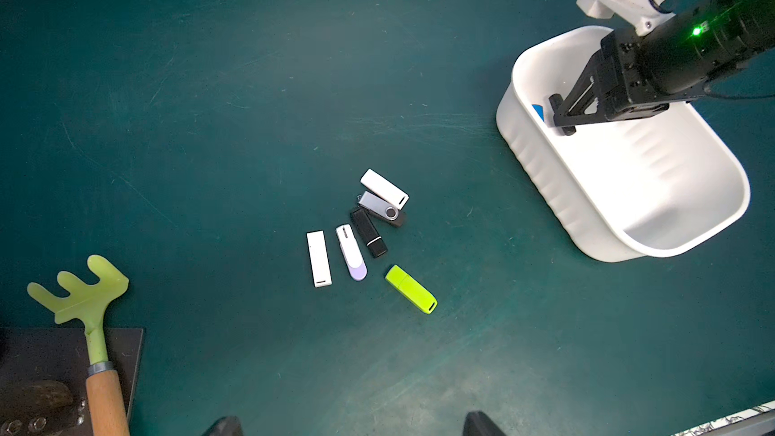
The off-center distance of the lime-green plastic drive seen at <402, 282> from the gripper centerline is 4.9 cm to the right.
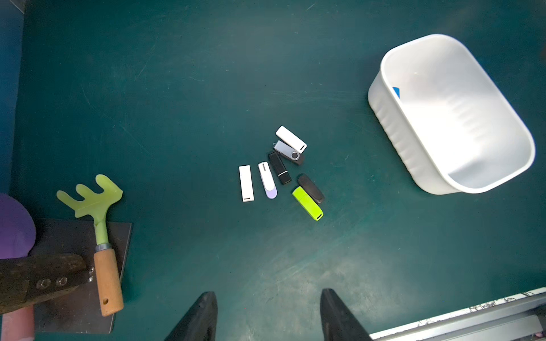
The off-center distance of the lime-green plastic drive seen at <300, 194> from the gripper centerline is 4.8 cm to the right.
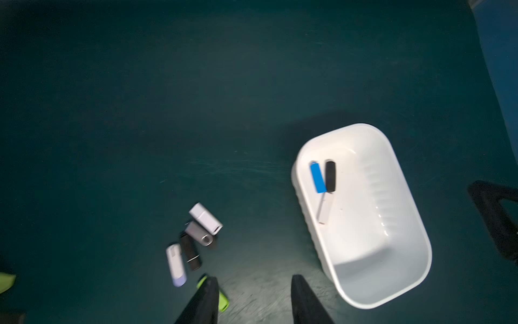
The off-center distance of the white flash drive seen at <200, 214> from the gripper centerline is 9.2 cm to the left.
